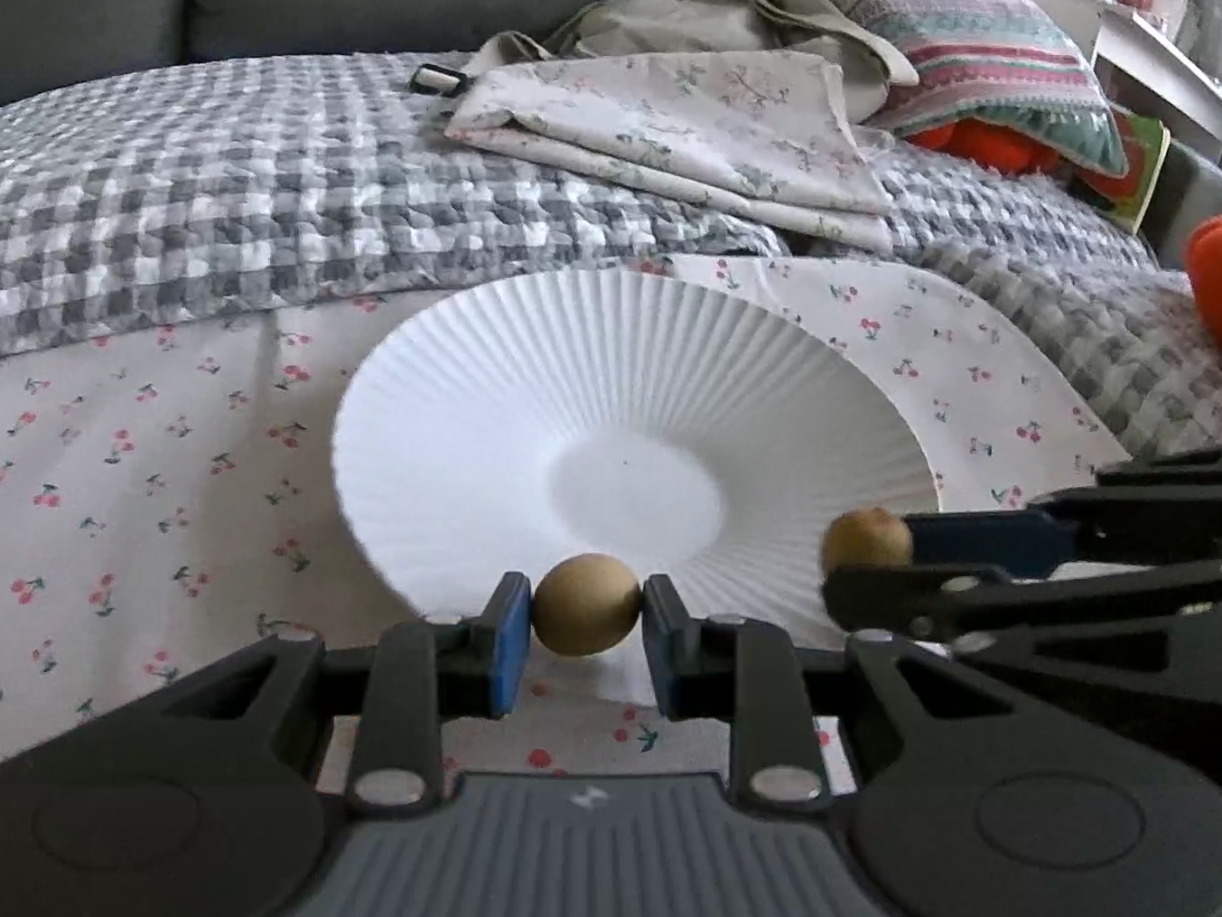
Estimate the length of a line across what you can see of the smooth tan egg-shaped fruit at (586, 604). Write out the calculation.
Physical span ≈ 2.3 cm
Opposite edges: (586, 554), (586, 655)
Span in pixels = 655 - 554 = 101 px
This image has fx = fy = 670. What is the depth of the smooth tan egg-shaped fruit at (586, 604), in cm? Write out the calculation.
Distance = focal length × physical span / span in pixels = 670 × 2.3 / 101 = 15.3 cm
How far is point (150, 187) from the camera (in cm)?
31.1
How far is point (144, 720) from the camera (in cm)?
6.0
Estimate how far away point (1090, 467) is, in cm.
27.6
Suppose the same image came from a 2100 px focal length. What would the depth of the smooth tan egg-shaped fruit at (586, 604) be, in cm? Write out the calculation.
Distance = focal length × physical span / span in pixels = 2100 × 2.3 / 101 = 47.8 cm
